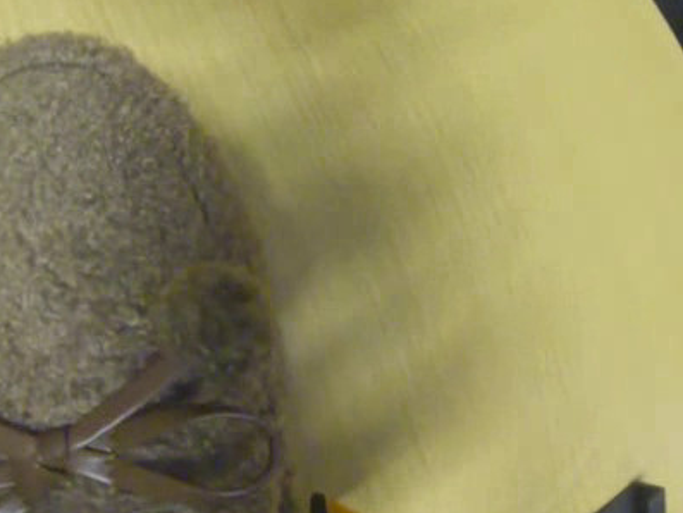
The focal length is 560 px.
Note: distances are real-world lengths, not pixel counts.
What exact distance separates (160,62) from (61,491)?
149mm

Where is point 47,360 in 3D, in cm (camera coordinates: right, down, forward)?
(-4.8, 1.9, 8.3)

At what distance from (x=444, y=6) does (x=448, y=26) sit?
14 millimetres

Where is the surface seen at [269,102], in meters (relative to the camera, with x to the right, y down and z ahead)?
(-0.023, -0.059, 0.179)

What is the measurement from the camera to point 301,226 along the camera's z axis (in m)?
0.175

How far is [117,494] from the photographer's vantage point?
0.254 feet

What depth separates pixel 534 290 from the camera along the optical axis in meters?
0.208

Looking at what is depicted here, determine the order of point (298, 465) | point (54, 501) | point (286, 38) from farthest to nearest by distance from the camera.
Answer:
point (286, 38)
point (298, 465)
point (54, 501)

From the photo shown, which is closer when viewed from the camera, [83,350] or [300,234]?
[83,350]

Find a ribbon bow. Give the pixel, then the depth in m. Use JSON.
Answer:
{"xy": [81, 463], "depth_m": 0.077}

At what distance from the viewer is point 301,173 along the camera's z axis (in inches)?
7.03

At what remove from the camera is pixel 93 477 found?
77 mm

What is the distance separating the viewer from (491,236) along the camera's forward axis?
203 mm

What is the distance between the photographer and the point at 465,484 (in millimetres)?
184

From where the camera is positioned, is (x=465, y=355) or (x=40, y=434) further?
(x=465, y=355)

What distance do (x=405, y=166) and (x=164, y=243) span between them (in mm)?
117

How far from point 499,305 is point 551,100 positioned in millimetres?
112

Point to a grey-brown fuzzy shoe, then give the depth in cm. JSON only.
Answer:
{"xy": [64, 248], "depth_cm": 8.9}

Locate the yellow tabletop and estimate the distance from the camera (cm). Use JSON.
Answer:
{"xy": [477, 178], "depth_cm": 20.6}

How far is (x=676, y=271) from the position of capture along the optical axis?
0.250m
